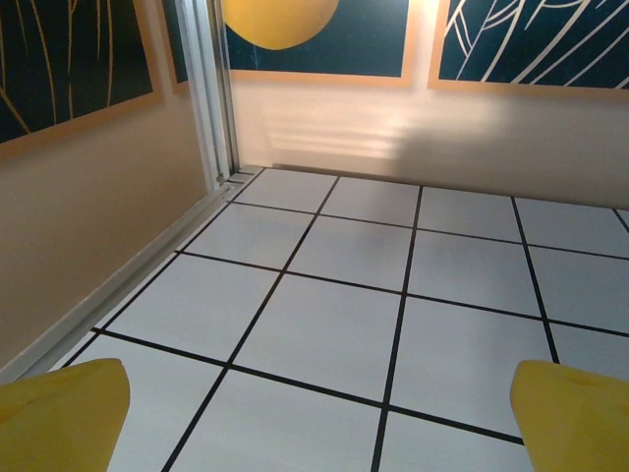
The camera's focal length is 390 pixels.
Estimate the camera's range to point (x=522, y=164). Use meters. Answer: about 0.445 meters
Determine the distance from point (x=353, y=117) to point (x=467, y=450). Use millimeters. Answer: about 381 millimeters
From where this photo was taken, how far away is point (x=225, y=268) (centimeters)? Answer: about 33.1 centimeters
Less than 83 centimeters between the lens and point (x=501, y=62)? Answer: yes
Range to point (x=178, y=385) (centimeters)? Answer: about 23.3 centimeters
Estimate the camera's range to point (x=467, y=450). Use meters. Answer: about 0.198 meters
